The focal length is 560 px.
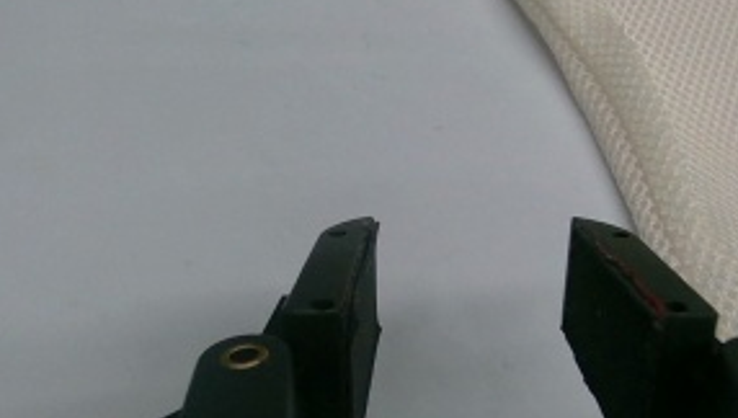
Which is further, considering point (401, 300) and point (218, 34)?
point (218, 34)

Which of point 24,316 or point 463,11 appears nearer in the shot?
point 24,316

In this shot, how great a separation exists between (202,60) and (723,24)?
20.6 cm

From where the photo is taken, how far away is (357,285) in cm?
8.3

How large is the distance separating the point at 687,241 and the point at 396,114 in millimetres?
104

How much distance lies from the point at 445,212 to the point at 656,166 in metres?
0.07

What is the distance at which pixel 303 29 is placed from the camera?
0.23 metres

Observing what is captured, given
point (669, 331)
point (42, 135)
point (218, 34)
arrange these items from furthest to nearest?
point (218, 34)
point (42, 135)
point (669, 331)

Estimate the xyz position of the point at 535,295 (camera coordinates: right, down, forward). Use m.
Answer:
(0.048, 0.025, 0.156)

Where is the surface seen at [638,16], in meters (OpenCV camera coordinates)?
(0.108, -0.077, 0.218)

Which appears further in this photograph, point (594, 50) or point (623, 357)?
point (594, 50)

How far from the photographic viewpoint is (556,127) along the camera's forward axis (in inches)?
7.94

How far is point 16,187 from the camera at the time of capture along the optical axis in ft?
0.55

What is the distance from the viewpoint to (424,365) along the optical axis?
0.14 meters

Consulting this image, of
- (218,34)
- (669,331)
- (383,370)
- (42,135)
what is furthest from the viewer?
(218,34)

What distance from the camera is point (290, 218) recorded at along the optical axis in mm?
166

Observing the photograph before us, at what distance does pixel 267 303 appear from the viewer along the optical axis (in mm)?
148

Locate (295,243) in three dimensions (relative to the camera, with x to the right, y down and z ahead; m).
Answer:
(-0.020, 0.010, 0.161)

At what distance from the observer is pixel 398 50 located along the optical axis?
0.22m

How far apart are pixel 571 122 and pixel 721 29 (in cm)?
8.1

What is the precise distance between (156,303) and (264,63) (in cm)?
10.1

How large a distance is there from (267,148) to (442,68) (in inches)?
3.09

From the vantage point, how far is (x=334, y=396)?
0.07 m
